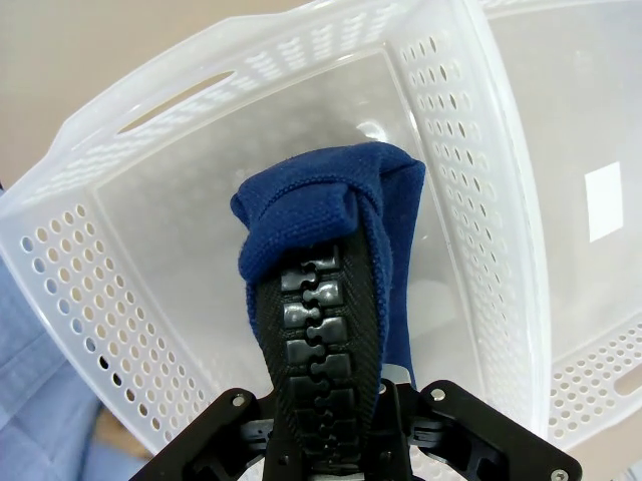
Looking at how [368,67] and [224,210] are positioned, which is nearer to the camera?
[368,67]

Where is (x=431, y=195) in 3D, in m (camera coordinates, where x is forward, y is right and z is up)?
(0.193, 0.060, 0.028)

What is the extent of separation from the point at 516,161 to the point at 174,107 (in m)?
0.133

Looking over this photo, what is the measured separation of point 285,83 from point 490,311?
0.539 feet

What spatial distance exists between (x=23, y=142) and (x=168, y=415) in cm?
19.4

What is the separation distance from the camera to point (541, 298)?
0.435ft

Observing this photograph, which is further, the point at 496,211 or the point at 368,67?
the point at 368,67

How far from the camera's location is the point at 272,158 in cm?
18.1

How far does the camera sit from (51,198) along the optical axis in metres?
0.145

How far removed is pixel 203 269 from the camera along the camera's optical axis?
0.203 m

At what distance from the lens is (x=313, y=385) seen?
0.070 meters

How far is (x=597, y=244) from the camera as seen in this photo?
0.674 ft

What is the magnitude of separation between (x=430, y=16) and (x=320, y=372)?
0.397ft

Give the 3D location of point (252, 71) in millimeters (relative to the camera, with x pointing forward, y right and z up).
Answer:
(130, -28, 69)

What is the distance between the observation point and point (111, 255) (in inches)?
7.29

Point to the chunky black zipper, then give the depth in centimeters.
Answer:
(319, 330), 7.0 centimeters

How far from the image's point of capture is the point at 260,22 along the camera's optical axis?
93 millimetres

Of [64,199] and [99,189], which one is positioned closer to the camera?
[64,199]
